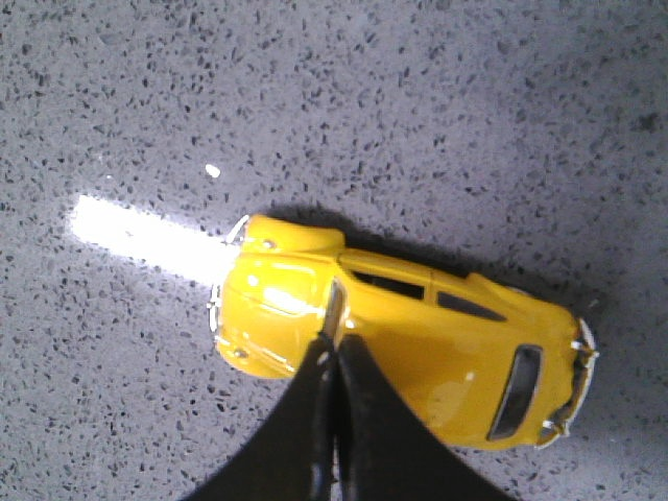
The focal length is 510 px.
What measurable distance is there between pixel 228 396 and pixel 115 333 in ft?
0.150

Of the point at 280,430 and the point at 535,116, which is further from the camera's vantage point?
the point at 535,116

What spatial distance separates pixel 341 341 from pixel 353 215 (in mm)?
60

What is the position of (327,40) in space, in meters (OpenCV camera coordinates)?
(-0.003, -0.063, 0.162)

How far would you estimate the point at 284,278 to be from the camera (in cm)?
13.7

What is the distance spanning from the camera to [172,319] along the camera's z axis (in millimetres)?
178

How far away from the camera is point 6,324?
18.7 centimetres

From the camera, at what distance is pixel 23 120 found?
17.8 cm

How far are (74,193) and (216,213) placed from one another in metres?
0.051

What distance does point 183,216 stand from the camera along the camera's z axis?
6.84 inches

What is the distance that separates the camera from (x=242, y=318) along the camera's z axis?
142mm

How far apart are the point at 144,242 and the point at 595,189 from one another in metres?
0.146

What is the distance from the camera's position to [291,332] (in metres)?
0.136

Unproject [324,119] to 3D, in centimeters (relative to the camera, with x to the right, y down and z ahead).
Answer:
(-0.4, -3.9, 16.4)

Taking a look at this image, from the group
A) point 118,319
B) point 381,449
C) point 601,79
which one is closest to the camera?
point 381,449

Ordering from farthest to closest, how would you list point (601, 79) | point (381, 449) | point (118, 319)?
point (118, 319)
point (601, 79)
point (381, 449)

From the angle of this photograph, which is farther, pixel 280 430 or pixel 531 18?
pixel 531 18

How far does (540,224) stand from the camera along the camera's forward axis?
158 millimetres

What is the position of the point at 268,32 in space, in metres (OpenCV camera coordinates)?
(-0.022, -0.066, 0.164)

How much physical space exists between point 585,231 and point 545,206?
0.014 m

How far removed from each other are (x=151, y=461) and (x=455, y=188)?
0.143 m

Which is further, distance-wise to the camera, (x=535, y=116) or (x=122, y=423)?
(x=122, y=423)

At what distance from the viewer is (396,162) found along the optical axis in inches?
6.39
